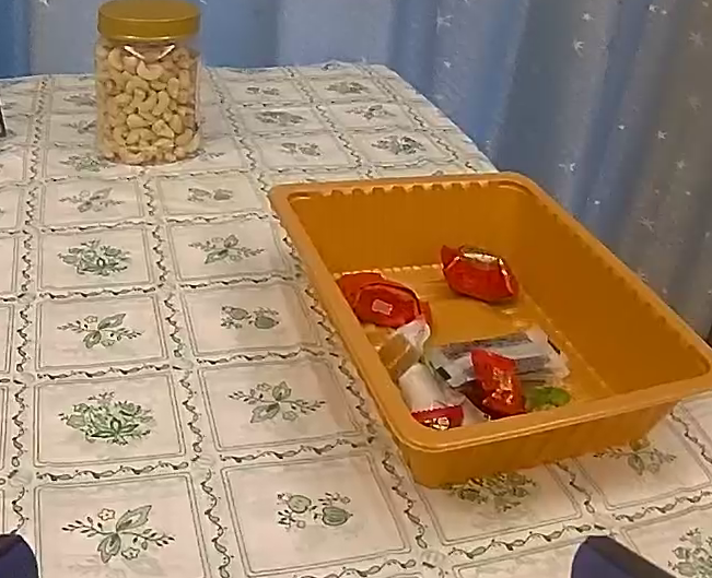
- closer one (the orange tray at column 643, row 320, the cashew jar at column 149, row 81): The orange tray.
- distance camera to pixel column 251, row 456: 44 centimetres.
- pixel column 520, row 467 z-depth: 45 centimetres.
